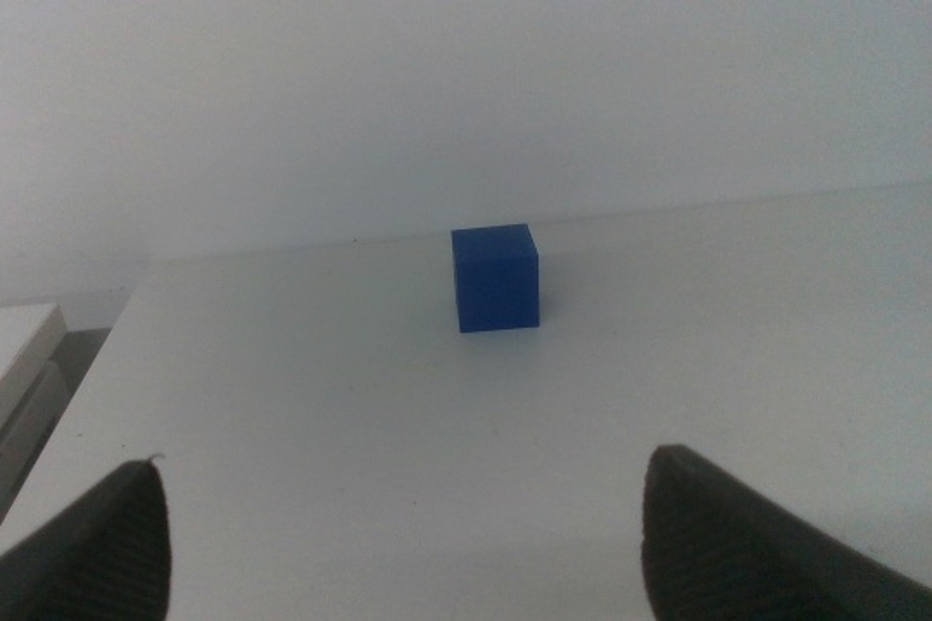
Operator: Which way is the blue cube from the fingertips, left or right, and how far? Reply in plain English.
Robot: Roughly 3 inches to the right.
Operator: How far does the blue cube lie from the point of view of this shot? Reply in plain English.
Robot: That's 19 inches.
